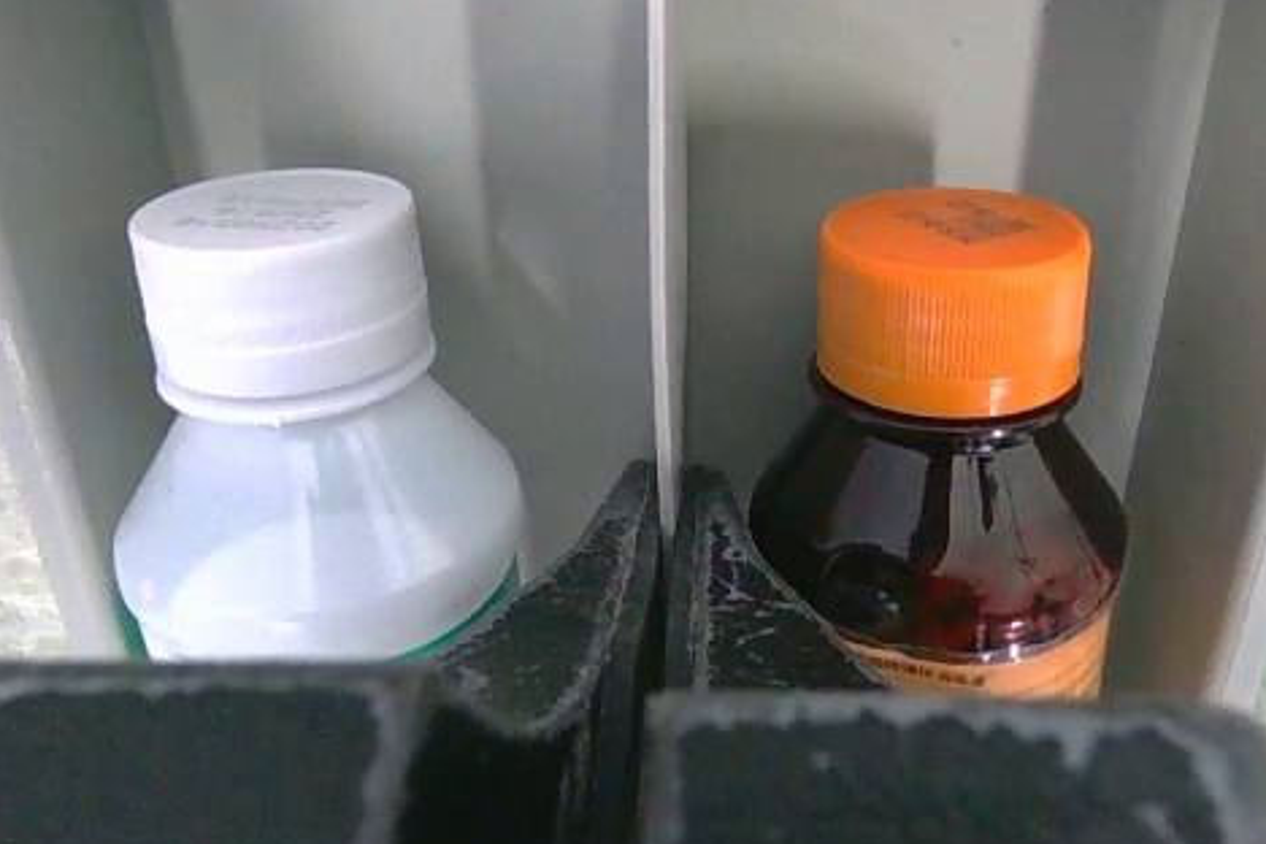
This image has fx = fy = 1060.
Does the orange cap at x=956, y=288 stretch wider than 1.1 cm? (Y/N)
Y
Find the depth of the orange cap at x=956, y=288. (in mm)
I'd say 102 mm.
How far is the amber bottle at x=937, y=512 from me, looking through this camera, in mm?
111 mm from the camera.
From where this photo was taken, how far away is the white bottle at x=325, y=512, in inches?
It's 4 in away.
